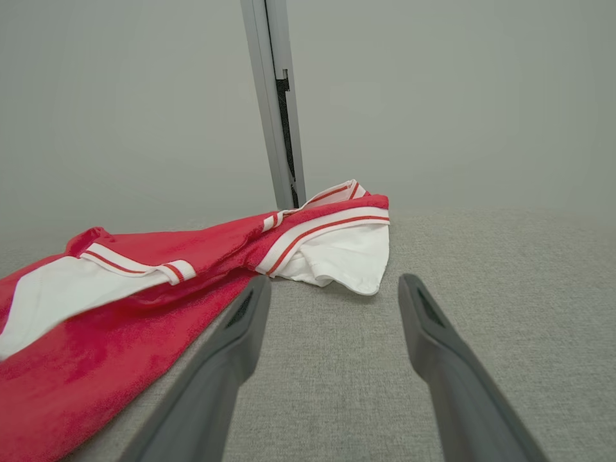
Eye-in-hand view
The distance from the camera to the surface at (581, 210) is 65.0 cm.
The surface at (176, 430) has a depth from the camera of 5.6 cm.
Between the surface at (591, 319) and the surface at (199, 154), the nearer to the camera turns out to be the surface at (591, 319).
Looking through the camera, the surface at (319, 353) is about 19.3 cm away.
